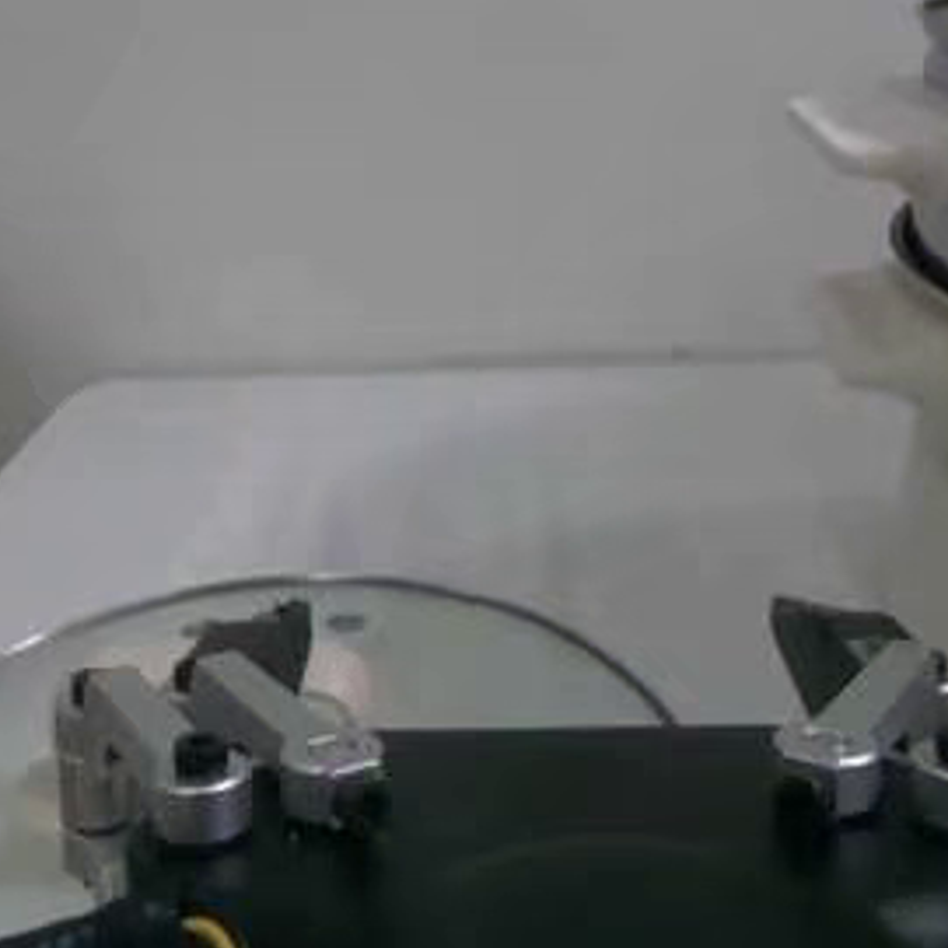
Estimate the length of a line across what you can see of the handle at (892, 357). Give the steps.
Actual size ≈ 3.0 cm
Edge pixels: (865, 387), (937, 311)
Size in the image = √((937 − 865)² + (387 − 311)²) = 105 px
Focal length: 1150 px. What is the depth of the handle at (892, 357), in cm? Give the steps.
Distance from the camera = focal length × actual size ÷ size in the image = 1150 × 3.0 ÷ 105 = 32.9 cm
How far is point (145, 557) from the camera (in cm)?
48.7
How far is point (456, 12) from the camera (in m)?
0.61
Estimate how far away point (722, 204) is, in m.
0.65
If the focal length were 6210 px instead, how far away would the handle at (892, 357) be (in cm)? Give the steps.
Distance from the camera = focal length × actual size ÷ size in the image = 6210 × 3.0 ÷ 105 = 177.4 cm
